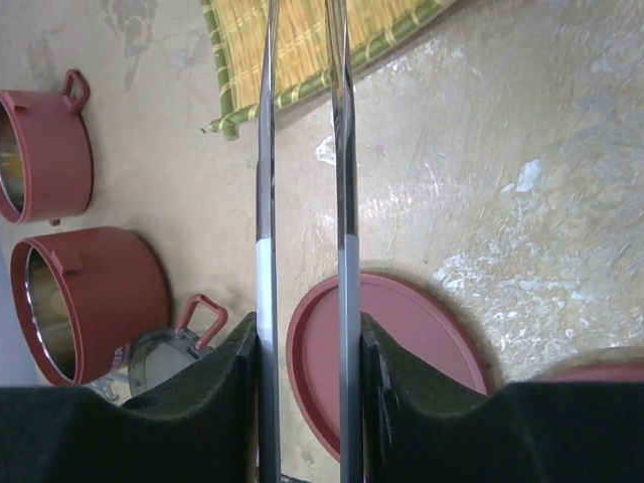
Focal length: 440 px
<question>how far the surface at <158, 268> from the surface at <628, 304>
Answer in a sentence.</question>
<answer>The Euclidean distance from the surface at <158, 268> to the surface at <628, 304> measures 0.370 m.</answer>
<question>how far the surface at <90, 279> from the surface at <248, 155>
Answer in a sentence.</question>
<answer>The Euclidean distance from the surface at <90, 279> to the surface at <248, 155> measures 0.172 m.</answer>
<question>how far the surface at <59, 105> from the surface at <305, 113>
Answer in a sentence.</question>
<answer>The Euclidean distance from the surface at <59, 105> to the surface at <305, 113> measures 0.328 m.</answer>
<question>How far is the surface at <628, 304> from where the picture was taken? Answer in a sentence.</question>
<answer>The surface at <628, 304> has a depth from the camera of 0.191 m.</answer>
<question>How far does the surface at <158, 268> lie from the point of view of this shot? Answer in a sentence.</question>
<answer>The image puts the surface at <158, 268> at a depth of 0.418 m.</answer>
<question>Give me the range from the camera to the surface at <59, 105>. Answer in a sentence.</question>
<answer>From the viewpoint of this photo, the surface at <59, 105> is 0.459 m away.</answer>
